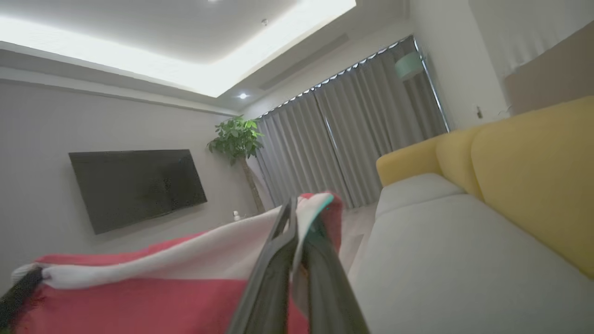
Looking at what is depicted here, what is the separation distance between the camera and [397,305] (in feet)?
1.81

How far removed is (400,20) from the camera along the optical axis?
9.817 feet

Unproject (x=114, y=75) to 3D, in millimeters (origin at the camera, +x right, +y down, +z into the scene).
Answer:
(-1837, -1107, 2233)

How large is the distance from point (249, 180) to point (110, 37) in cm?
230.4

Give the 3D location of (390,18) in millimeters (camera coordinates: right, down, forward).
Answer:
(1218, -2206, 2944)

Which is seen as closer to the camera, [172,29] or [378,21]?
[172,29]

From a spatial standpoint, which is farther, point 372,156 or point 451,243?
point 372,156

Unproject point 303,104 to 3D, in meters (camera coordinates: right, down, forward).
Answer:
(0.095, -1.336, 3.740)

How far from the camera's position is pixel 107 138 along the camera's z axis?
83.17 inches

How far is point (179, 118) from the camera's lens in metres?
2.91

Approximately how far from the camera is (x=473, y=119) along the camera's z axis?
75.44 inches

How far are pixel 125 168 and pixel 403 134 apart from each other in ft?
10.97

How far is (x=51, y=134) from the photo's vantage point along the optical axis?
5.737 feet

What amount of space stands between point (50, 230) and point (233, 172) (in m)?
2.12

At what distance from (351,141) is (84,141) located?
314.2 centimetres

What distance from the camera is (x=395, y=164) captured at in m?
2.54

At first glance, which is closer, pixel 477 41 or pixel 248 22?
pixel 477 41

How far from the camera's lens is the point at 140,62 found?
8.121ft

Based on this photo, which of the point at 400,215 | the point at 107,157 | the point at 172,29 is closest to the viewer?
the point at 400,215

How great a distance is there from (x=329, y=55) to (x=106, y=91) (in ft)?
9.46

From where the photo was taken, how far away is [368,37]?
317.9 cm

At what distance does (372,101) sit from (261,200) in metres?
2.25

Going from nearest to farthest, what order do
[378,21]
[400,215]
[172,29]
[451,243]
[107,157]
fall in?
[451,243] < [400,215] < [107,157] < [172,29] < [378,21]
